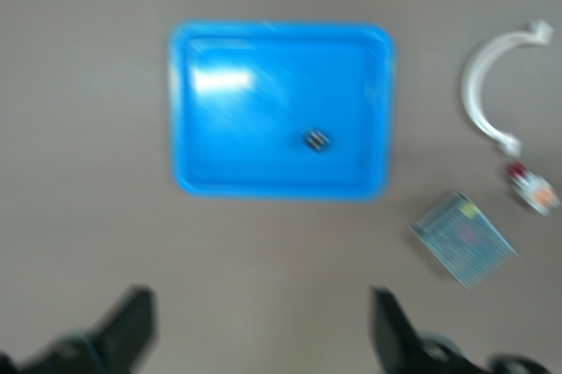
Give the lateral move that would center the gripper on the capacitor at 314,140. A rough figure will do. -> right by 5 cm
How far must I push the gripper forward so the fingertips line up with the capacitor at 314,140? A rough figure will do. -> 40 cm
